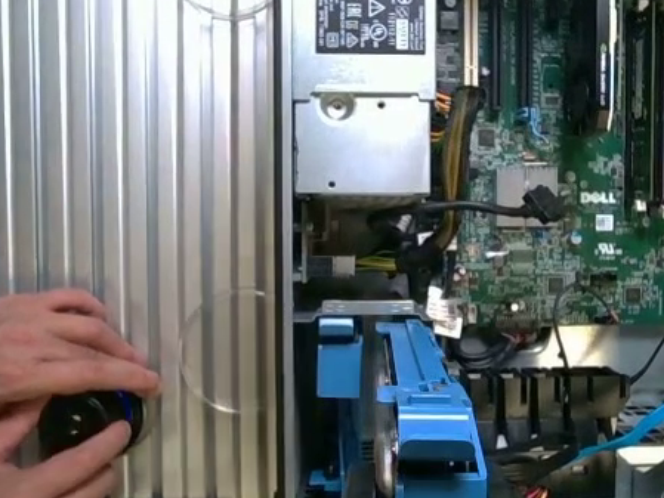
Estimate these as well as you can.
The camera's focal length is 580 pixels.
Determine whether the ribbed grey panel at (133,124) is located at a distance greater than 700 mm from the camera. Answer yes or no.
No.
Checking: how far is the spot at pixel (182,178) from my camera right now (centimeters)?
45.3 cm.
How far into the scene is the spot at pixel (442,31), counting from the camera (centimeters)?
41.4 cm.
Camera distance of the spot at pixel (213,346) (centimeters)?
45.2 cm.
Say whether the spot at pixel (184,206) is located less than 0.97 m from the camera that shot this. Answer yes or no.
Yes.
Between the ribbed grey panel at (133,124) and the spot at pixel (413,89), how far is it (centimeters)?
26.2 cm.
